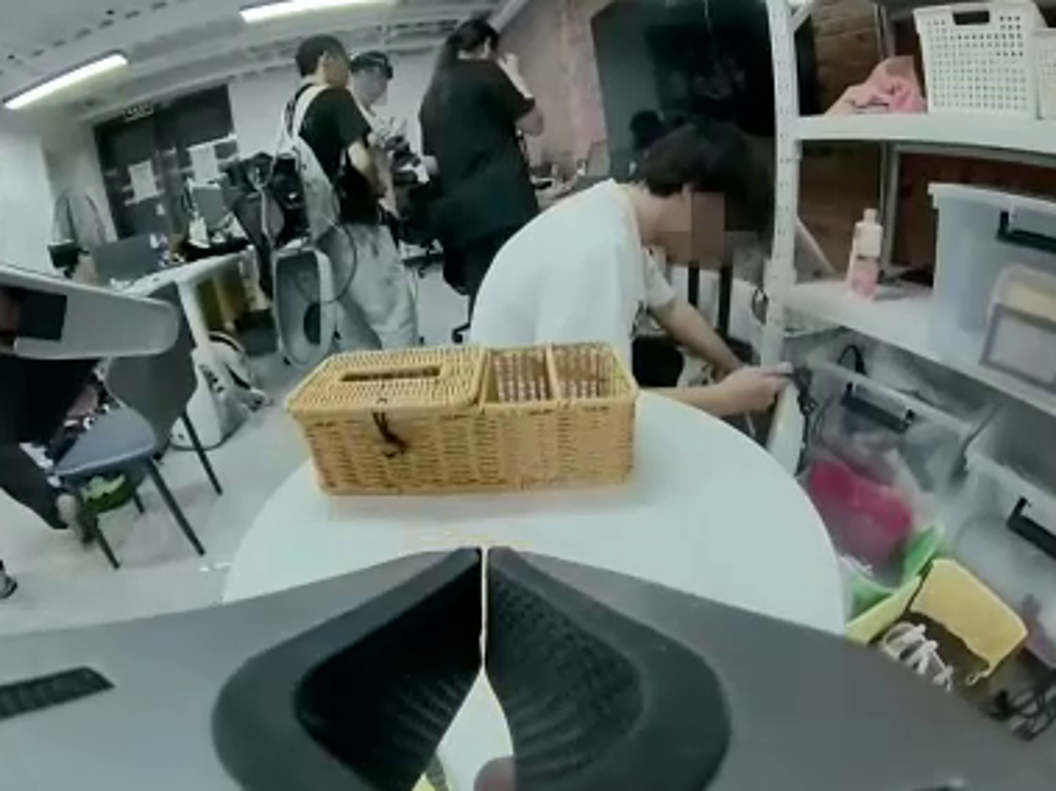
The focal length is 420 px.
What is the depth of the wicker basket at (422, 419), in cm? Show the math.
Actual span ≈ 29.1 cm
Edge pixels: (299, 425), (634, 415)
Span in pixels = √((634 - 299)² + (425 - 415)²) = 335 px
Depth = focal length · actual span / span in pixels = 420 · 29.1 / 335 = 36.5 cm
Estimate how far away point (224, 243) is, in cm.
257.5
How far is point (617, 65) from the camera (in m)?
1.680
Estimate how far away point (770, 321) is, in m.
1.055
